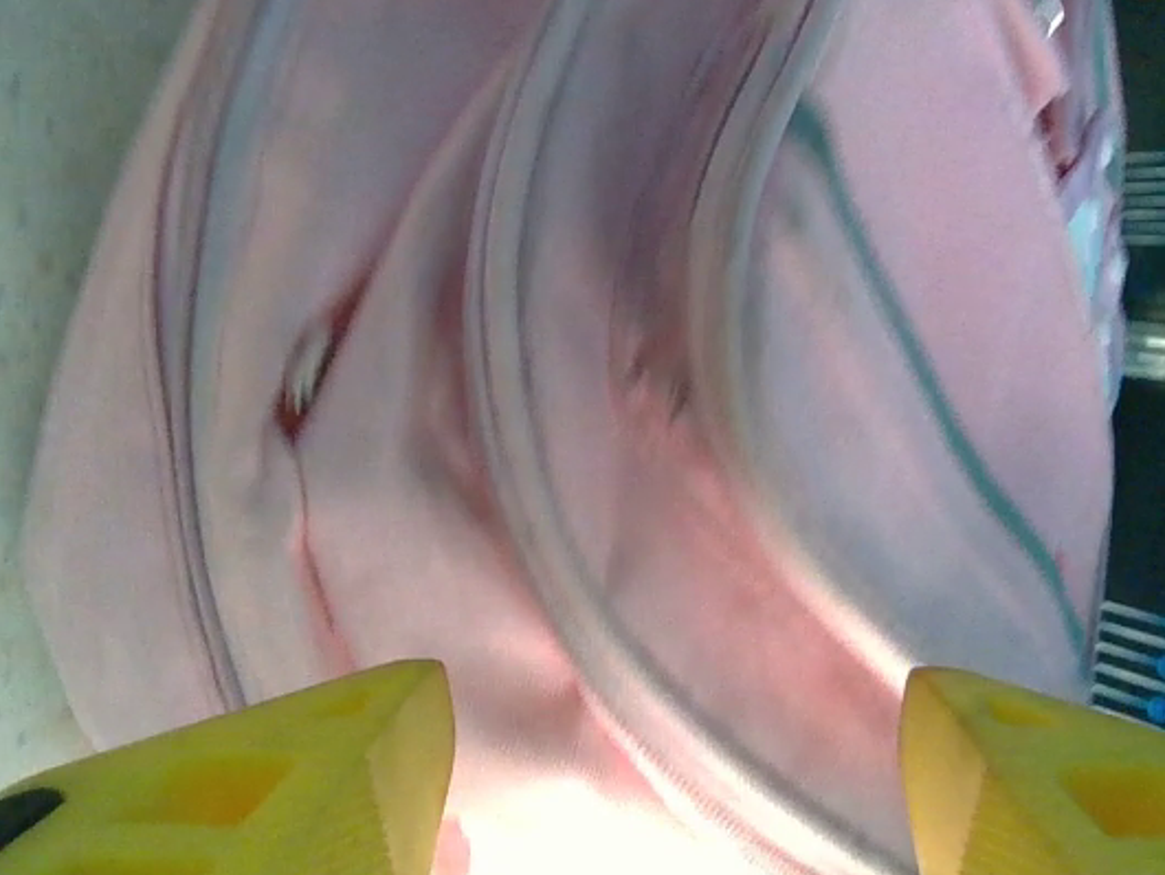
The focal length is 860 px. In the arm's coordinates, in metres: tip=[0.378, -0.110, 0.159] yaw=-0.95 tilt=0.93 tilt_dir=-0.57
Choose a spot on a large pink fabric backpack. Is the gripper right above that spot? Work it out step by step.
Large pink fabric backpack: pixel (616, 469)
Where the gripper would land: (314, 552)
Gap right in the picture ≈ 0.033 m
Gap up in the picture ≈ 0.014 m
Picture right, in the arm's axes = (cos(yaw), sin(yaw)) = (cos(-0.95), sin(-0.95)) = (0.582, -0.813)
Picture up, in the arm's axes = (-sin(yaw), cos(yaw)) = (0.813, 0.582)
Move = gap right × picture right + gap up × picture up = 0.033 × (0.582, -0.813) + 0.014 × (0.813, 0.582) = (0.031, -0.019) m
Goal = tip + move = (0.378, -0.110) + (0.031, -0.019) = (0.409, -0.129) m
Length of the move = √(0.031² + (-0.019)²) = 0.036 m
Lined up (within 0.02 m)? 0.036 ≥ 0.02, so no
